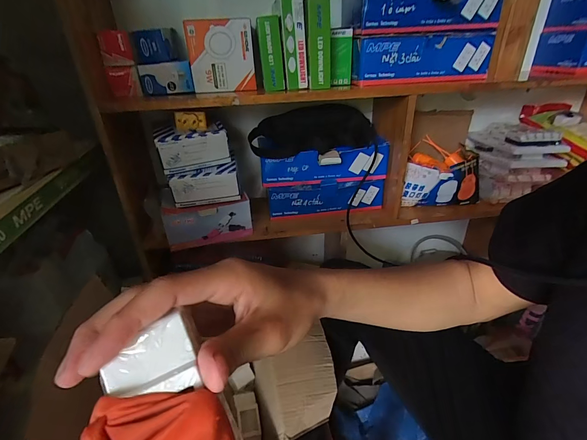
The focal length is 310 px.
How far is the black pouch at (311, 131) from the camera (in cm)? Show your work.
Edge pixels: (248, 141), (370, 120)
True size ≈ 28.1 cm
Size in the image = sqrt((370 - 248)^2 + (141 - 120)^2) = 124 px
Depth = focal length * true size / size in the image = 310 * 28.1 / 124 = 70.2 cm
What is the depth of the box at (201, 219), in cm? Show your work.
Edge pixels: (161, 219), (251, 219)
True size ≈ 19.8 cm
Size in the image = 251 - 161 = 90 px
Depth = focal length * true size / size in the image = 310 * 19.8 / 90 = 68.2 cm
